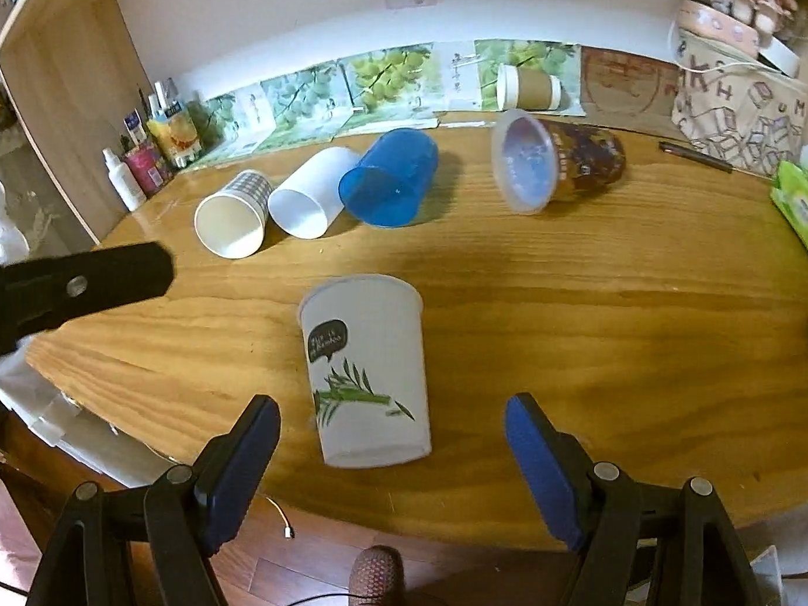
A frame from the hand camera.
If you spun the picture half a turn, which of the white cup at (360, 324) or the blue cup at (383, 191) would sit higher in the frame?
The white cup

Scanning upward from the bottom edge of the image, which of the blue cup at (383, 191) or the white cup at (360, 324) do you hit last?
The blue cup

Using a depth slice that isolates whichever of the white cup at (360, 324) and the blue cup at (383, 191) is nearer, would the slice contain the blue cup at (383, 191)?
No

